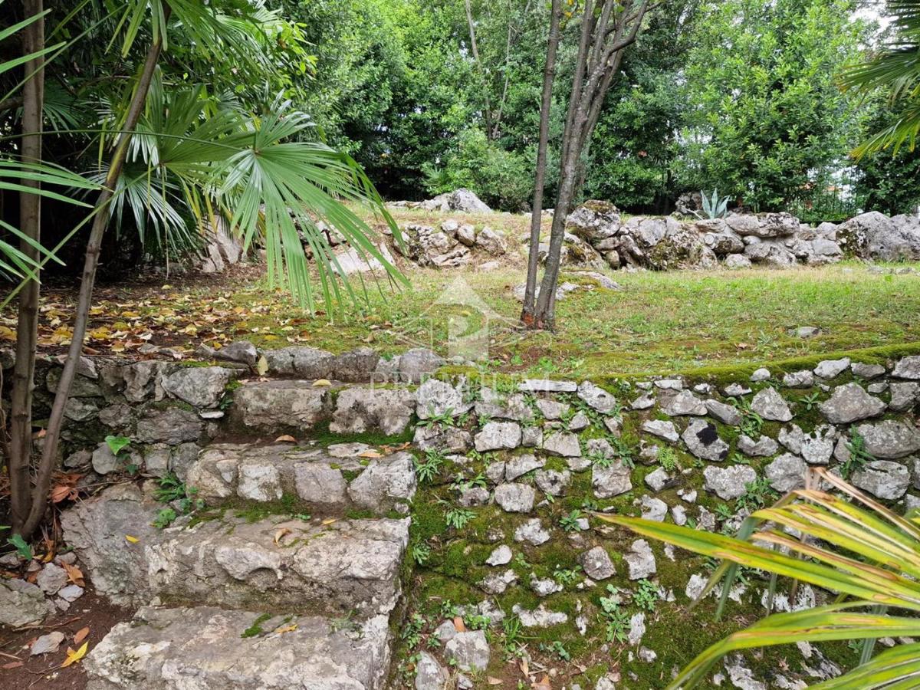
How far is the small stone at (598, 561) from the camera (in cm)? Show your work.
Opposite edges: (589, 549), (606, 579)
Real size ≈ 16.0 cm
Size in the image = √((606 - 589)² + (579 - 549)²) = 34 px
Focal length ≈ 520 px
Depth = focal length · real size / size in the image = 520 · 16.0 / 34 = 244.7 cm
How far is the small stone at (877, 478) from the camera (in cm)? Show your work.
Opposite edges: (850, 479), (910, 479)
Real size ≈ 29.1 cm
Size in the image = 910 - 850 = 60 px
Depth = focal length · real size / size in the image = 520 · 29.1 / 60 = 252.2 cm
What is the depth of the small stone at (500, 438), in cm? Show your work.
Opposite edges: (474, 438), (521, 433)
Real size ≈ 24.1 cm
Size in the image = √((521 - 474)² + (438 - 433)²) = 47 px
Depth = focal length · real size / size in the image = 520 · 24.1 / 47 = 266.6 cm
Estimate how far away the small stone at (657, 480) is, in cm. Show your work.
Opposite edges: (648, 486), (667, 473)
Real size ≈ 11.7 cm
Size in the image = √((667 - 648)² + (486 - 473)²) = 23 px
Depth = focal length · real size / size in the image = 520 · 11.7 / 23 = 264.5 cm
